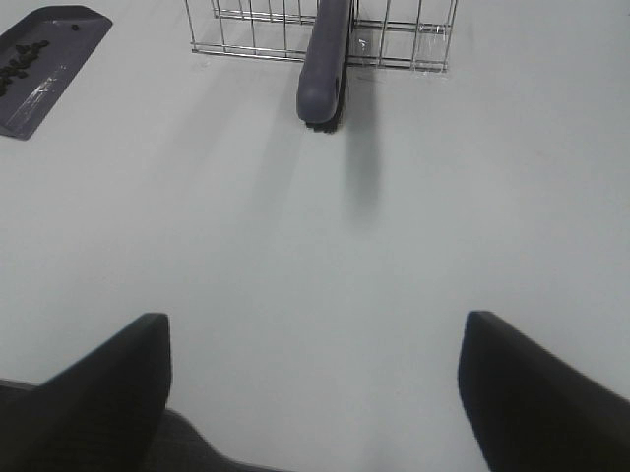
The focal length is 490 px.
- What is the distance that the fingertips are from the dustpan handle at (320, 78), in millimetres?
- That's about 260 millimetres.
